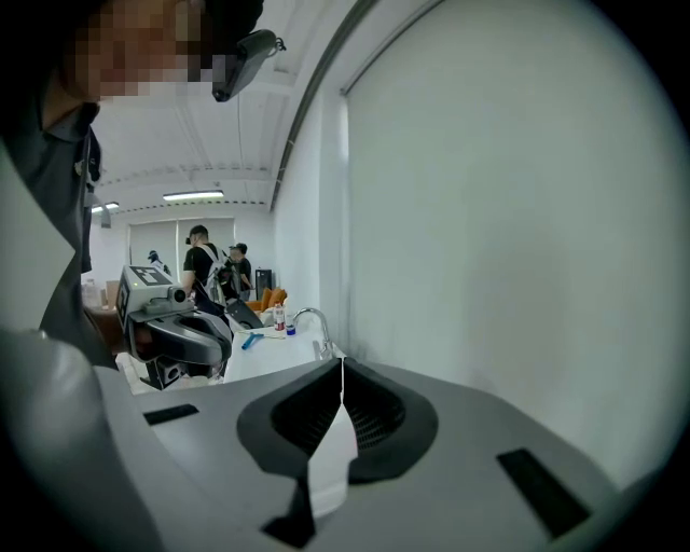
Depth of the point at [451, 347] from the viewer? around 44.0 cm
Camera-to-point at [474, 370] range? around 36.3 cm
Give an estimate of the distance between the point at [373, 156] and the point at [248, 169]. around 246.6 cm
